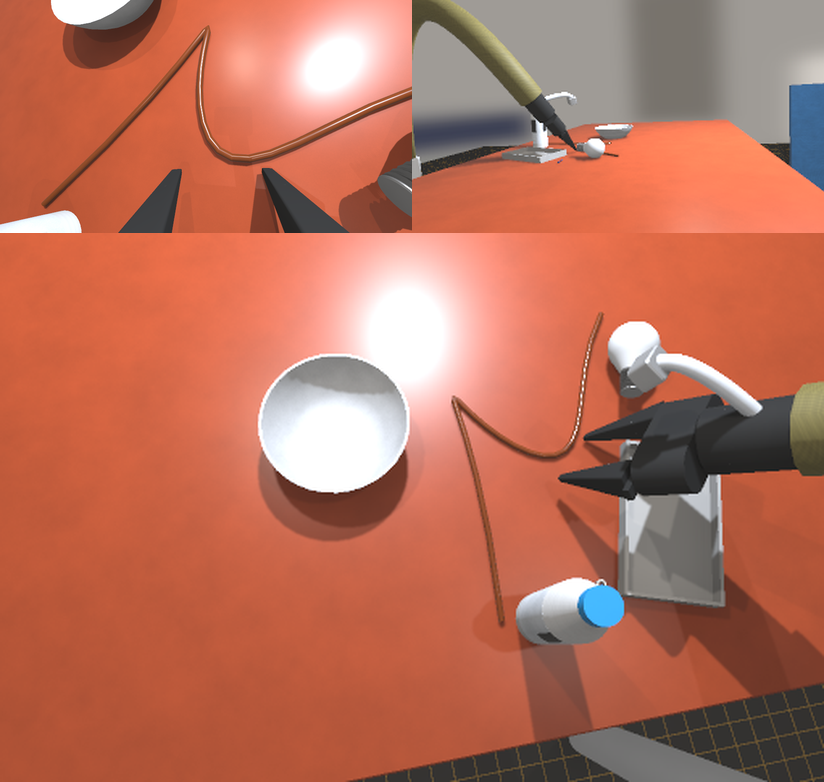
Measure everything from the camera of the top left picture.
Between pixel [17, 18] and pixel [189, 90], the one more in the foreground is pixel [189, 90].
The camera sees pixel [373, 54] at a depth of 14.0 cm.
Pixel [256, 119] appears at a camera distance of 15.0 cm.
